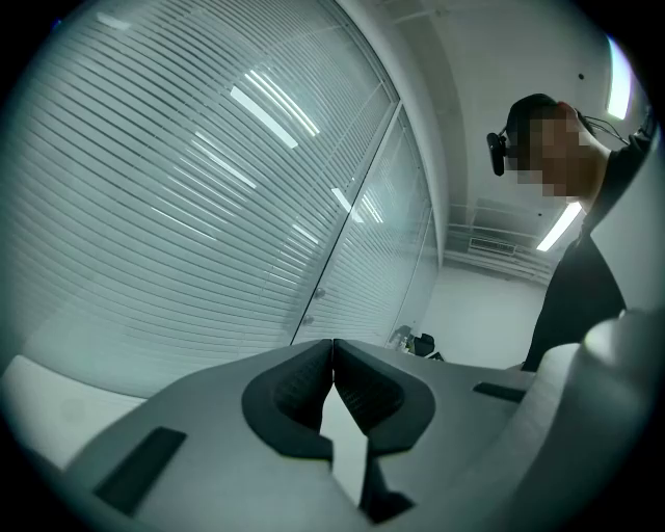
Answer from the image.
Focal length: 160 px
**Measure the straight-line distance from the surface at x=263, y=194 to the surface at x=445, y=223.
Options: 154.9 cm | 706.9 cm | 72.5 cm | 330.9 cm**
330.9 cm

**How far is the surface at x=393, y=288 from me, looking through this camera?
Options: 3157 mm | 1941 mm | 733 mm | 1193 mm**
1193 mm

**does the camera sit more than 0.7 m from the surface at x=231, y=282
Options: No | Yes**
No

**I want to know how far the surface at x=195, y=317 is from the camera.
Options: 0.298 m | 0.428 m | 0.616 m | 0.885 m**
0.298 m

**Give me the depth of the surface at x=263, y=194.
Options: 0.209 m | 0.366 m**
0.366 m

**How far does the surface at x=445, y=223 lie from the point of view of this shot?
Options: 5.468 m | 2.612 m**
2.612 m

